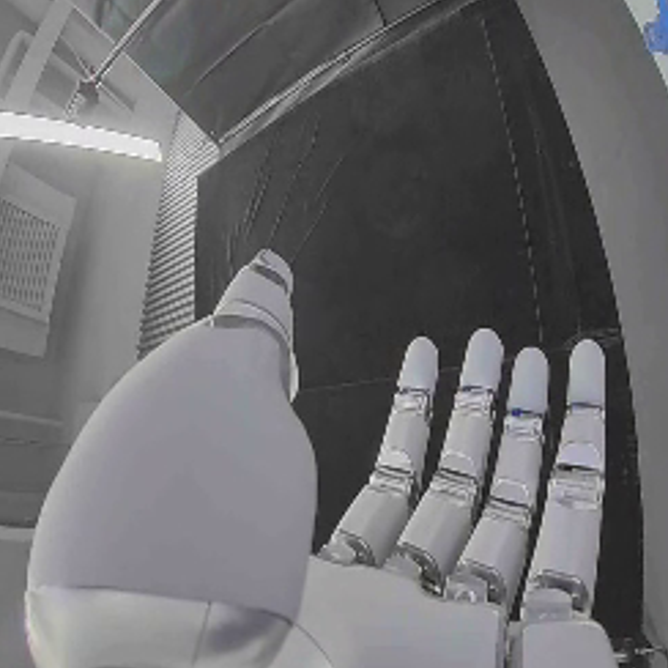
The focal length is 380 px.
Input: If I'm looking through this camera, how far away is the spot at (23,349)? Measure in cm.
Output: approximately 145.6 centimeters
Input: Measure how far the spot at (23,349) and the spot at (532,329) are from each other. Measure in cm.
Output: approximately 206.3 centimeters
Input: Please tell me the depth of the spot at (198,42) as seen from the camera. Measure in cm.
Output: approximately 112.2 centimeters
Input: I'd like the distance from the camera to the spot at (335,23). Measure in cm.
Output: approximately 107.9 centimeters
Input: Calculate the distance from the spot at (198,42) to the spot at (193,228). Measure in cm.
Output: approximately 56.1 centimeters
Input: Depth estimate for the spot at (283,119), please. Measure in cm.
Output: approximately 114.2 centimeters
